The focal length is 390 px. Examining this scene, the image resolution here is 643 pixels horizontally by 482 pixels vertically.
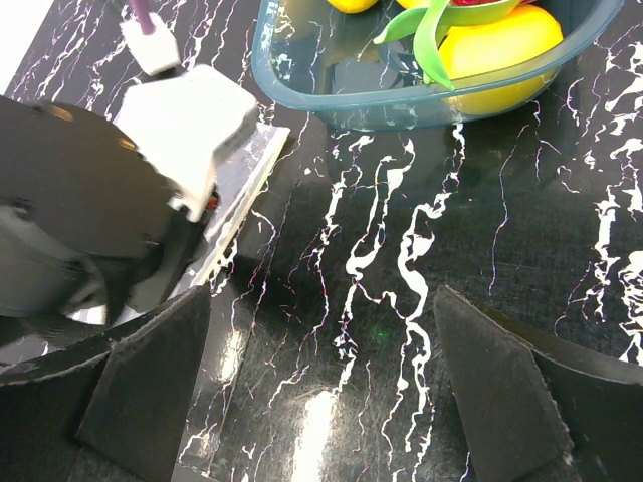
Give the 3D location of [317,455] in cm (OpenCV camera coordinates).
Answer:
(-0.5, 14.4, 26.8)

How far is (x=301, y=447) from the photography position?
10.76 inches

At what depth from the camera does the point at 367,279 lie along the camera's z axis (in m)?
0.296

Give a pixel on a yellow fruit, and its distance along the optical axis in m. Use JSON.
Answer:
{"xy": [497, 45], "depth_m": 0.238}

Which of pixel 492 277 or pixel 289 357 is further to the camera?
pixel 289 357

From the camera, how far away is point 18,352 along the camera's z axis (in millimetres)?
416

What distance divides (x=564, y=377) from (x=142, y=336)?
0.092m

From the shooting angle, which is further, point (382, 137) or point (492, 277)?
point (382, 137)

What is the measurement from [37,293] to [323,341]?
193 millimetres

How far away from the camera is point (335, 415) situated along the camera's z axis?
0.272m

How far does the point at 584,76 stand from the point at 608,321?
0.586ft

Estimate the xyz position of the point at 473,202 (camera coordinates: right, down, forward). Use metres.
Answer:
(0.108, -0.031, 0.285)

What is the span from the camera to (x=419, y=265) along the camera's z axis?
28.5 cm

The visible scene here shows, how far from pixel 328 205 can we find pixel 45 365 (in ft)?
0.870

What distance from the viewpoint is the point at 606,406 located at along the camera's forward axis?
0.194 feet

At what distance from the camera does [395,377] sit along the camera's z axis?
0.266 m

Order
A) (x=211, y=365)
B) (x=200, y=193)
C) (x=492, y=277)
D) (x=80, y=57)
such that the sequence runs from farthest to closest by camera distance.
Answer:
(x=80, y=57), (x=211, y=365), (x=492, y=277), (x=200, y=193)

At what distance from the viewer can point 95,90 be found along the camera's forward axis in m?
0.531
